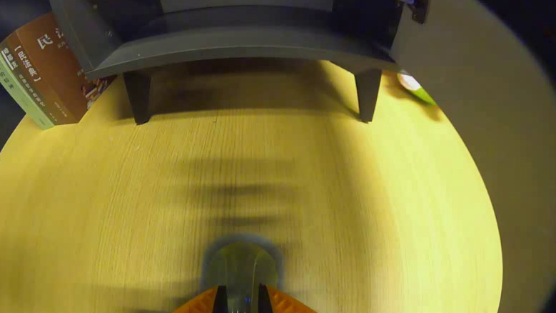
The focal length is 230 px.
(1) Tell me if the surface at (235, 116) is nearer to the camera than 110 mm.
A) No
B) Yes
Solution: A
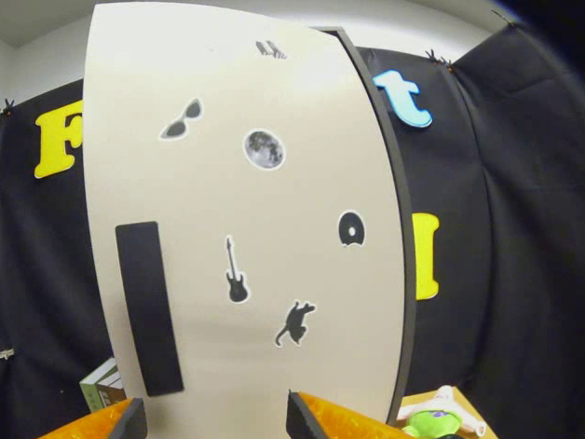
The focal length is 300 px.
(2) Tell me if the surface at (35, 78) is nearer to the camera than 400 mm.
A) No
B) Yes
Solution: A
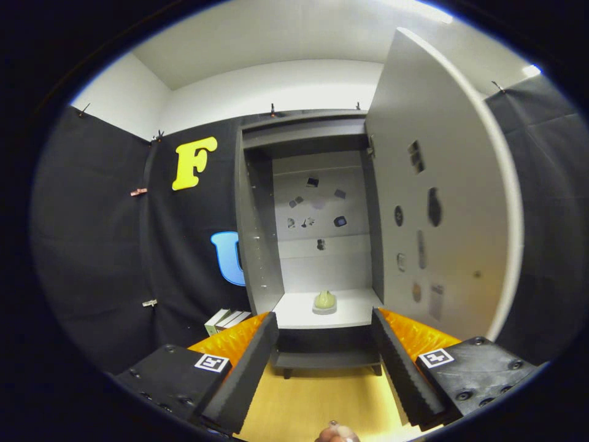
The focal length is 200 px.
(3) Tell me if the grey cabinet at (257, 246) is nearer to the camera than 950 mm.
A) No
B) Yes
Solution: B
